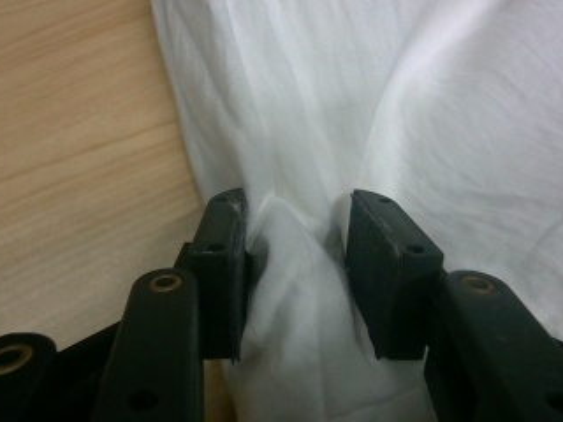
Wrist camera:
- The surface at <307, 85> and the surface at <234, 243>: which of them is farther from the lens?
= surface at <307, 85>
- How much distance separates the camera from the surface at <168, 315>? (Unit: inches) Digits only.
= 2.4
- Would the surface at <182, 166> be farther from the viewpoint than the surface at <285, 407>? Reply YES or NO.
= YES
- Of the surface at <542, 306> and the surface at <486, 41>, which sits deeper in the scene?
= surface at <486, 41>
